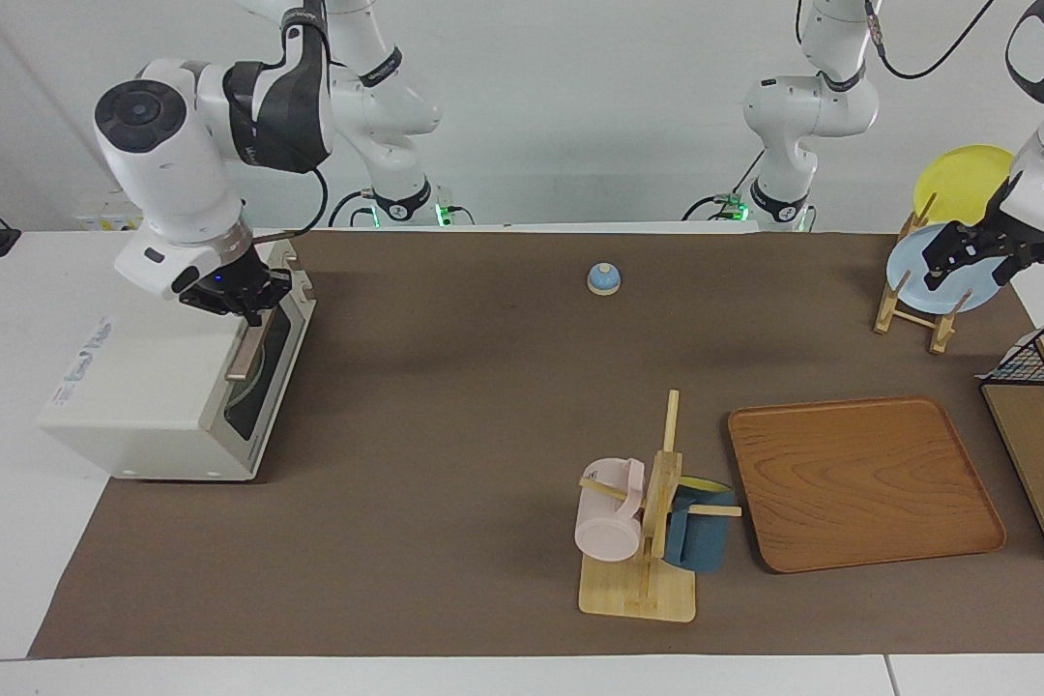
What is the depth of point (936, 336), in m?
1.091
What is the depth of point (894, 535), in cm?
88.0
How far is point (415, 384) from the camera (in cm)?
102.4
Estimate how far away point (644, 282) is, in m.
1.167
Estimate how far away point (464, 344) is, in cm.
107.4
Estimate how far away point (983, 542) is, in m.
0.879
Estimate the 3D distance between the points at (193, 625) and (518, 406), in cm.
53.4
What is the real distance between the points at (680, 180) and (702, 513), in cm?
145.5
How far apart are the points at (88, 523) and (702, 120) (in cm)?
166.3
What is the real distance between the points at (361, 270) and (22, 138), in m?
1.346
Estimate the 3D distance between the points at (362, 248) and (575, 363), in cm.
51.7
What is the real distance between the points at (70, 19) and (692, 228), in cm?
157.7
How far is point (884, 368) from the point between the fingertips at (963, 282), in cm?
32.5
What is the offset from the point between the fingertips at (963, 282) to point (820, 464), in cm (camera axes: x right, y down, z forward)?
-10.9, 26.7, 18.6
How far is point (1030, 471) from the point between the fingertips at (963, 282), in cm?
39.7
